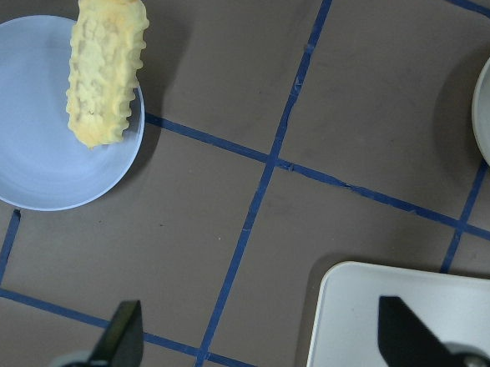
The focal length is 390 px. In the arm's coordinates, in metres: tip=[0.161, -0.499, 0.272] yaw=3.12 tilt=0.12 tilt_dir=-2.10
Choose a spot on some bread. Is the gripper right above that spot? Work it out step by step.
Bread: at (106, 67)
Going straight down, the gripper lands at: (226, 216)
Error right in the picture ≈ -0.110 m
Error up in the picture ≈ 0.152 m
Picture right, in the arm's axes = (cos(yaw), sin(yaw)) = (cos(3.12), sin(3.12)) = (-1.000, 0.022)
Picture up, in the arm's axes = (-sin(yaw), cos(yaw)) = (-0.022, -1.000)
Move = error right × picture right + error up × picture up = -0.110 × (-1.000, 0.022) + 0.152 × (-0.022, -1.000) = (0.107, -0.154) m
New position = tip + move = (0.161, -0.499) + (0.107, -0.154) = (0.268, -0.653) m
Length of the move = √(0.107² + (-0.154)²) = 0.188 m
Lined up (within 0.02 m)? 0.188 ≥ 0.02, so no
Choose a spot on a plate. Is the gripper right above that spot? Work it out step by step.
Plate: at (18, 133)
Going straight down, the gripper lands at: (226, 216)
Error right in the picture ≈ -0.224 m
Error up in the picture ≈ 0.099 m
Picture right, in the arm's axes = (cos(yaw), sin(yaw)) = (cos(3.12), sin(3.12)) = (-1.000, 0.022)
Picture up, in the arm's axes = (-sin(yaw), cos(yaw)) = (-0.022, -1.000)
Move = error right × picture right + error up × picture up = -0.224 × (-1.000, 0.022) + 0.099 × (-0.022, -1.000) = (0.222, -0.104) m
New position = tip + move = (0.161, -0.499) + (0.222, -0.104) = (0.383, -0.603) m
Length of the move = √(0.222² + (-0.104)²) = 0.245 m
Lined up (within 0.02 m)? 0.245 ≥ 0.02, so no
